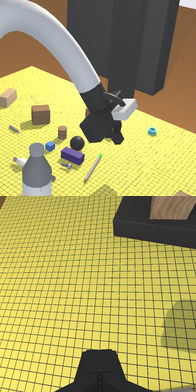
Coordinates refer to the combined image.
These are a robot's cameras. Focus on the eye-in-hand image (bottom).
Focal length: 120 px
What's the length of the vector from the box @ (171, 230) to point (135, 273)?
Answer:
about 8.0 centimetres
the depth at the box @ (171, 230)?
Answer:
about 18.6 centimetres
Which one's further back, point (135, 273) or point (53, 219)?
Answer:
point (53, 219)
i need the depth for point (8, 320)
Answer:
about 21.3 centimetres
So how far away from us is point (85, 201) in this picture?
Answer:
about 28.8 centimetres
